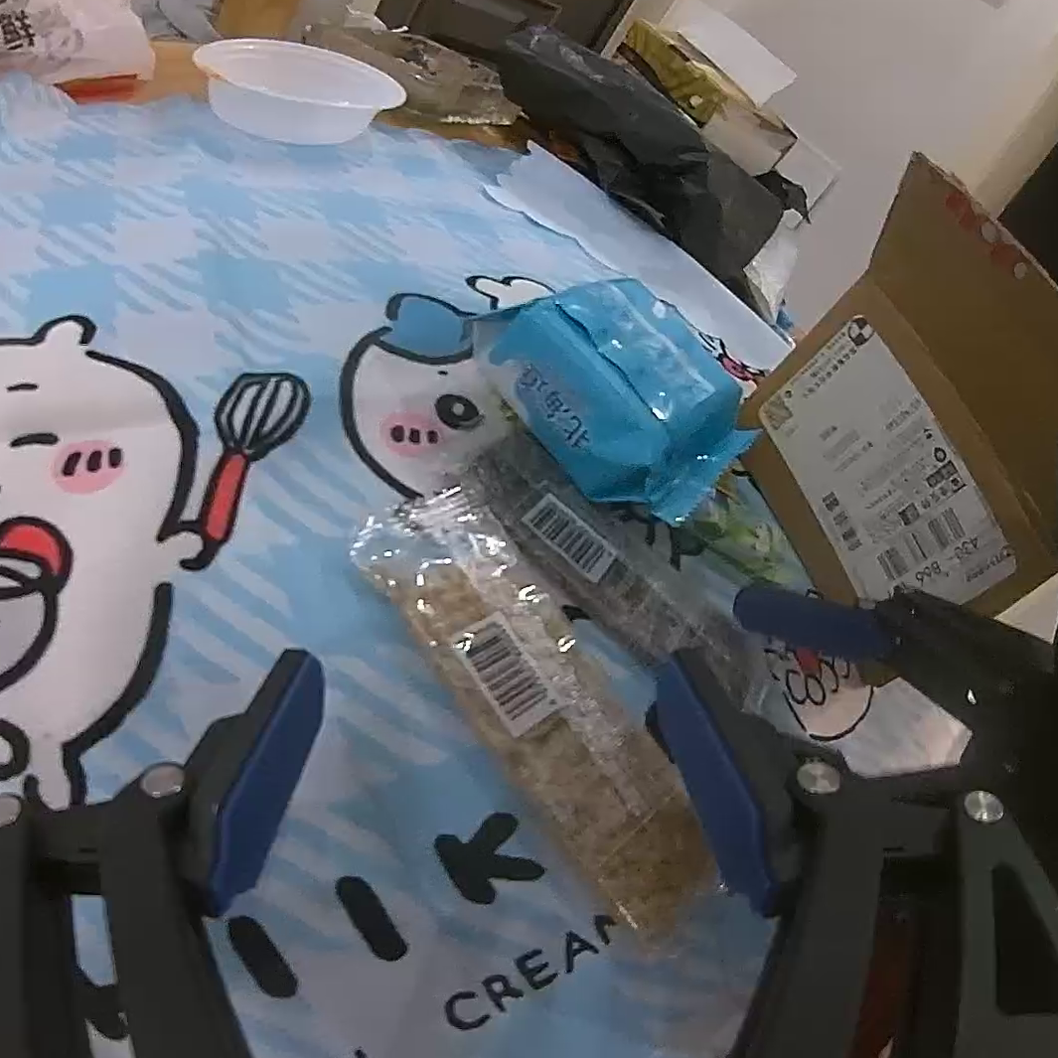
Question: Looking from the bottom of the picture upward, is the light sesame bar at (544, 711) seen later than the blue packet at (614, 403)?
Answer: no

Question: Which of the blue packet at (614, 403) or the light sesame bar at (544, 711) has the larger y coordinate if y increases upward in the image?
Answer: the blue packet

